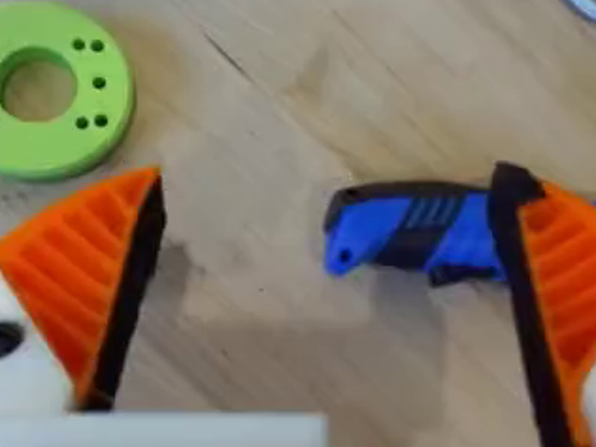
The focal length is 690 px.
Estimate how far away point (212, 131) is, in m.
0.364
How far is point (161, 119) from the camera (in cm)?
35.8
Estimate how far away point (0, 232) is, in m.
0.327
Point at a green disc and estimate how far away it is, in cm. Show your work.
Pixel: (25, 33)
Opposite edges: (34, 2), (34, 178)
Size in pixels = 178 - 2 = 176 px
Physical size: about 8.7 cm
Distance from the camera = focal length * physical size / size in pixels = 690 * 8.7 / 176 = 34.1 cm
